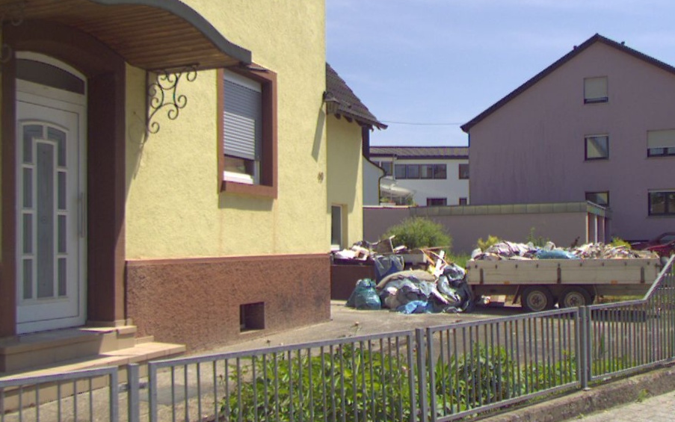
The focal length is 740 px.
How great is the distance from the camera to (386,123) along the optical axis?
19275 millimetres

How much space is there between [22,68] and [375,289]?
9.79 m

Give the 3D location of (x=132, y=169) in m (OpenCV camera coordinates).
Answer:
(-1.97, -0.39, 7.16)

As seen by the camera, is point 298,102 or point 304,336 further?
point 298,102

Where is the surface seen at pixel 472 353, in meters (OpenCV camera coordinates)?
(1.55, 1.58, 8.50)

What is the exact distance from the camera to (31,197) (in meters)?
6.43

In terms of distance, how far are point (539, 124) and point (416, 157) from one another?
32146mm

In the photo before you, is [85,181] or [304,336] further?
[304,336]

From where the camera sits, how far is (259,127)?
9.60m

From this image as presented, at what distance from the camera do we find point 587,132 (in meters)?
38.2

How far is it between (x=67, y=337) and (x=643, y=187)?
35.4 meters

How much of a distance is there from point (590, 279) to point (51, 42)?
10.9 meters

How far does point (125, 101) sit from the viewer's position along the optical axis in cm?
703

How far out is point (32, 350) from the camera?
229 inches

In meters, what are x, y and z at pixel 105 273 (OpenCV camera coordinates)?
(-2.16, 0.56, 6.91)

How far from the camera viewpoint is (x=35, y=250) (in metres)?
6.43

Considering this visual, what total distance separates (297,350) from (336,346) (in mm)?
523

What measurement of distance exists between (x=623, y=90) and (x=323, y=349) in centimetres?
3361

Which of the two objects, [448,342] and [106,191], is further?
[448,342]

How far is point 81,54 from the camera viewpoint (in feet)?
22.0

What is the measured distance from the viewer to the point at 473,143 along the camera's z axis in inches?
1603

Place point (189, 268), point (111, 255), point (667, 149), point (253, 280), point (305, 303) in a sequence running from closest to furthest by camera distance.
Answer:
point (111, 255), point (189, 268), point (253, 280), point (305, 303), point (667, 149)

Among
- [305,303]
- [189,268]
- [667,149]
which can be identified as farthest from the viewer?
[667,149]
